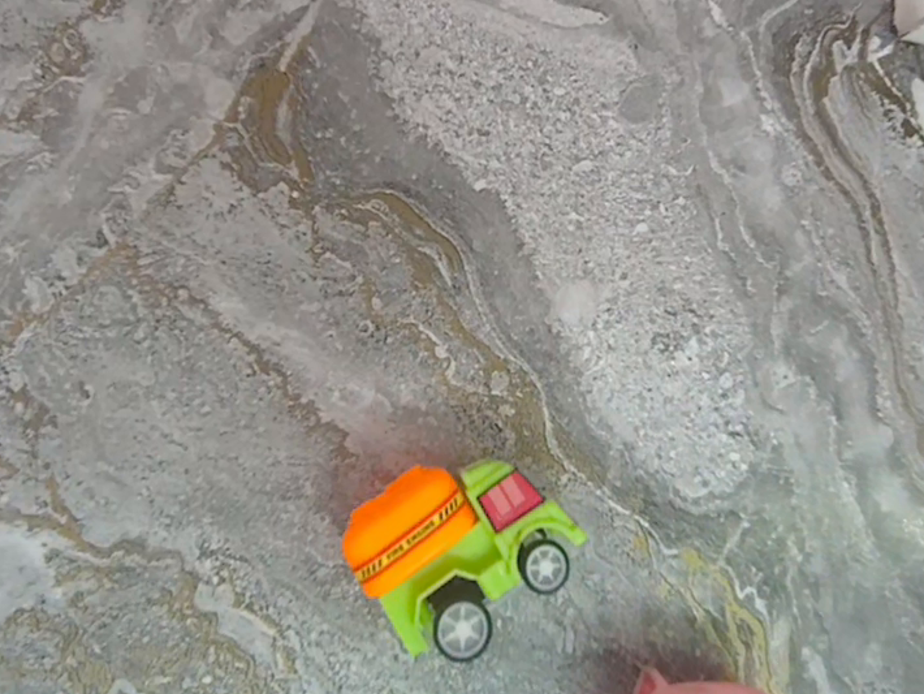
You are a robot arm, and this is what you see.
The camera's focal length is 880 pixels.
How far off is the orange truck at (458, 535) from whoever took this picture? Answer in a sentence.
The distance from the camera to the orange truck at (458, 535) comes out to 7.8 inches.
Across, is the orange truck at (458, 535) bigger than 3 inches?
no
